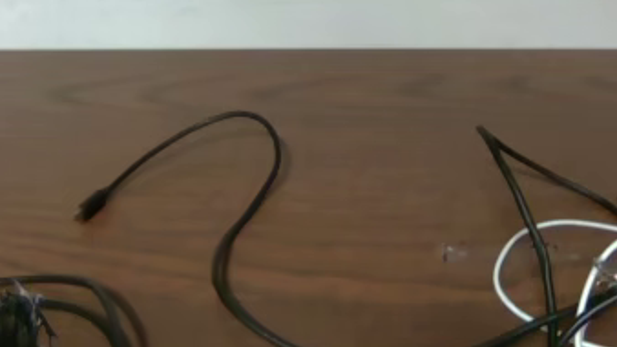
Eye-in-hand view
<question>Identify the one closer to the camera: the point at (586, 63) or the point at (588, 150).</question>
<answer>The point at (588, 150).</answer>
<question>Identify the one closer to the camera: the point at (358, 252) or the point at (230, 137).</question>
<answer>The point at (358, 252).</answer>
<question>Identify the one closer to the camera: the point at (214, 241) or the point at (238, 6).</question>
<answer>The point at (214, 241).</answer>
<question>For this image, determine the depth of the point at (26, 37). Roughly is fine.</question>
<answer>About 64 centimeters.</answer>
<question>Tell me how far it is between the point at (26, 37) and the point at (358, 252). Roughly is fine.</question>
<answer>About 48 centimeters.</answer>
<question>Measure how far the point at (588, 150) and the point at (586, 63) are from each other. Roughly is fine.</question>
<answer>About 16 centimeters.</answer>
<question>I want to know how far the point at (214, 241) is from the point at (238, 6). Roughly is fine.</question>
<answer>About 30 centimeters.</answer>
